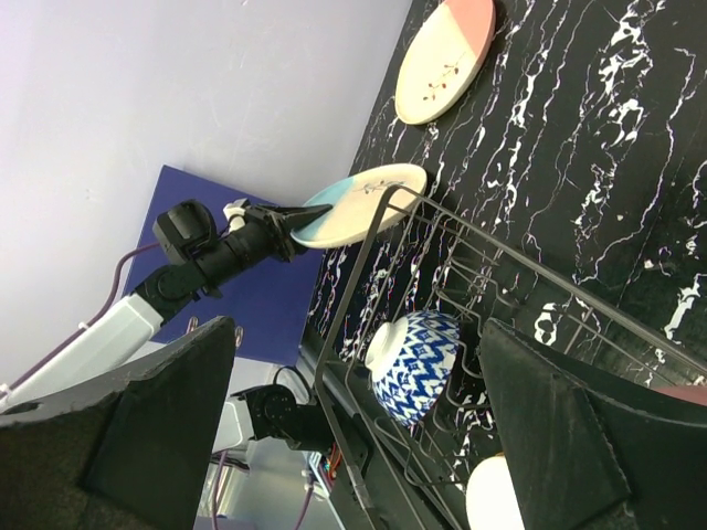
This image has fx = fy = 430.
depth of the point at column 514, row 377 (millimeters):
115
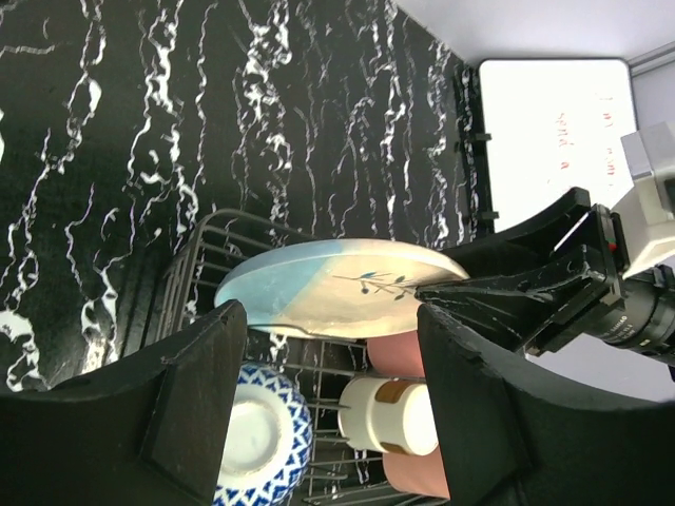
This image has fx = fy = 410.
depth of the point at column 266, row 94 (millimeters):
455
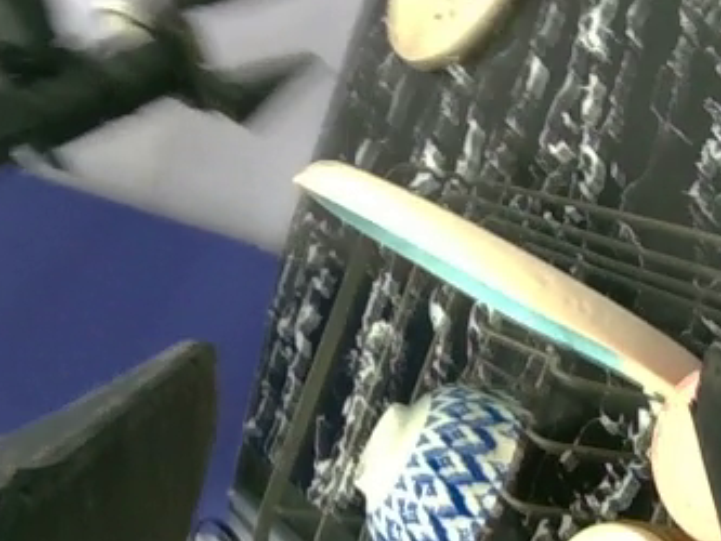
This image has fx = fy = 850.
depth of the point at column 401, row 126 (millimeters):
748
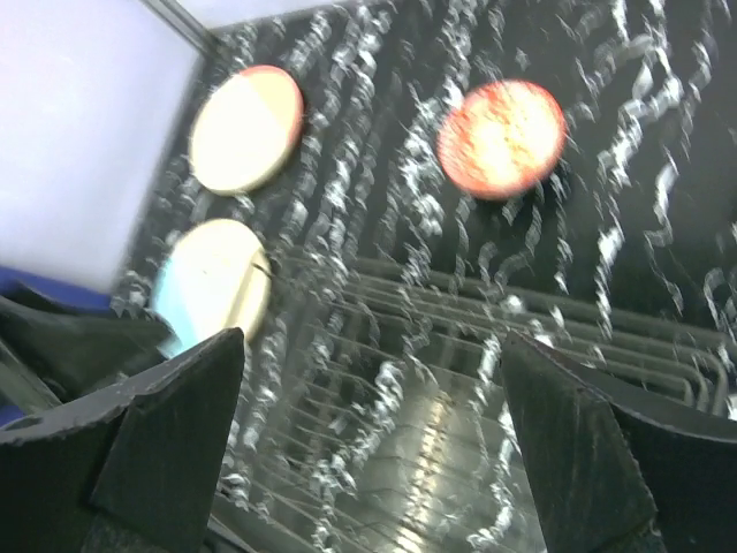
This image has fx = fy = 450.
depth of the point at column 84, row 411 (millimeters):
83
